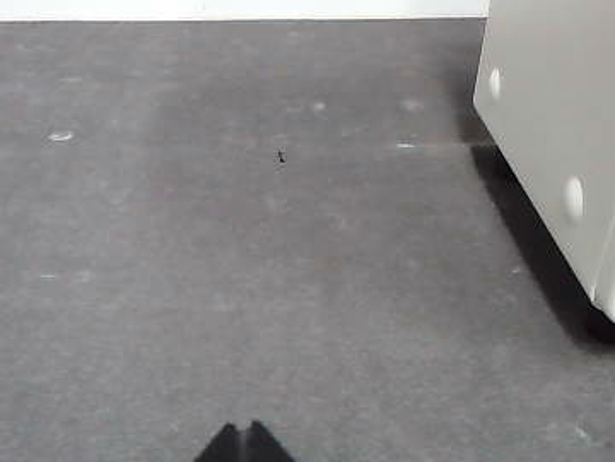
(1) Let me know the depth of pixel (4,141). In cm, please.
Solution: approx. 48.1 centimetres
(2) Is the gap between the camera and pixel (504,384) smaller than 60 centimetres?
Solution: yes
(3) what depth is pixel (398,77) at
In cm, please.
Solution: approx. 58.9 centimetres
(4) What is the depth value of pixel (139,413) (cm)?
Solution: approx. 28.5 centimetres
(5) What's the z-distance of pixel (299,211) from the camera (cm)?
Solution: approx. 41.8 centimetres
(6) Please tell me the depth of pixel (286,396) as seen from the camera. In cm, please.
Solution: approx. 29.7 centimetres
(7) Report the depth value at pixel (497,421). In cm, please.
Solution: approx. 29.1 centimetres
